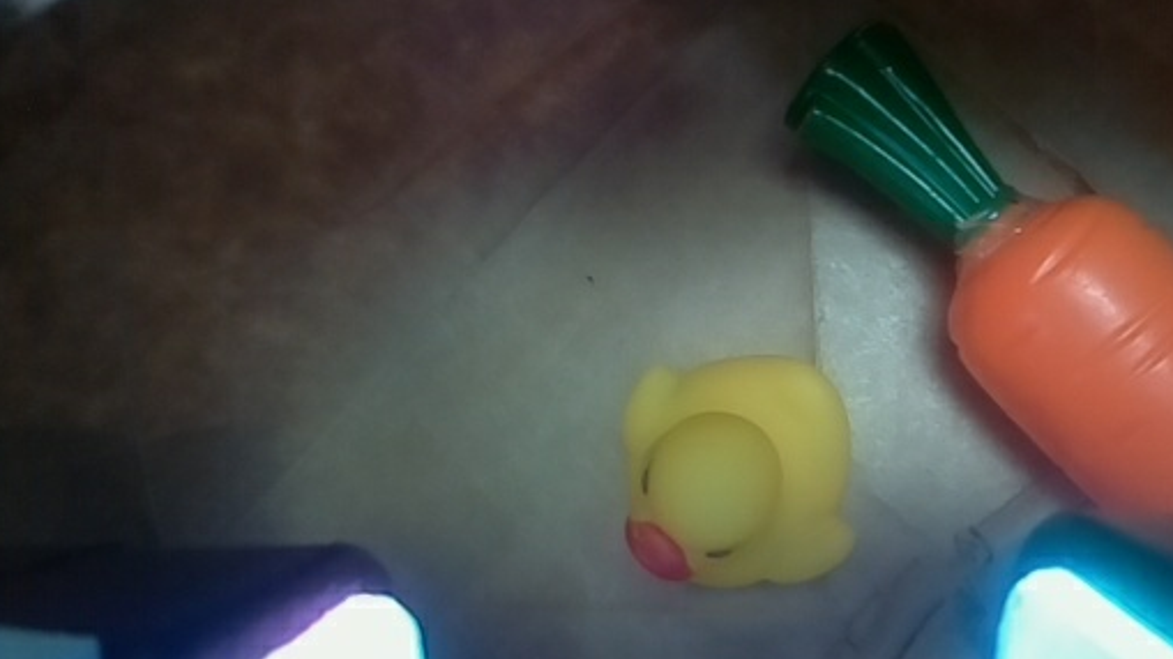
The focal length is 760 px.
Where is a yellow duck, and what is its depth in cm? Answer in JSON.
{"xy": [738, 441], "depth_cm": 9.5}
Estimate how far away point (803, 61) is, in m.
0.125
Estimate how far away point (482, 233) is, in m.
0.128
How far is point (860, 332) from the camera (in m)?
0.118
